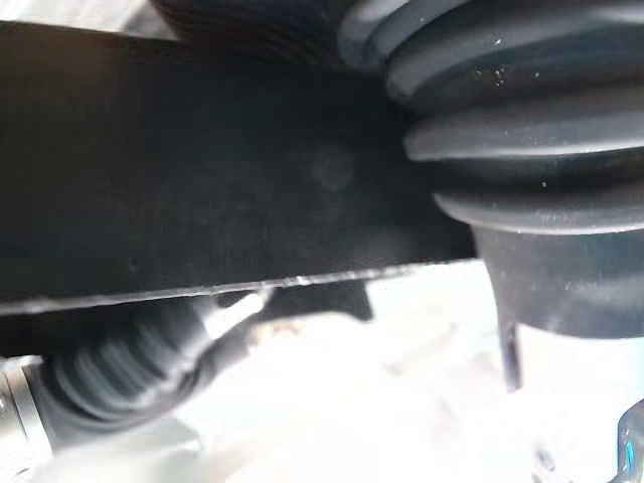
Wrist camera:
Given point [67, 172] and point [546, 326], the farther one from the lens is point [67, 172].
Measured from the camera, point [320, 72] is 0.091m away.
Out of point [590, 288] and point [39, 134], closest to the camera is point [590, 288].
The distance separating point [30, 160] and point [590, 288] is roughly 0.143m.
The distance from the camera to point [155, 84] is 0.091m.
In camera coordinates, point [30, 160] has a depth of 0.087m.
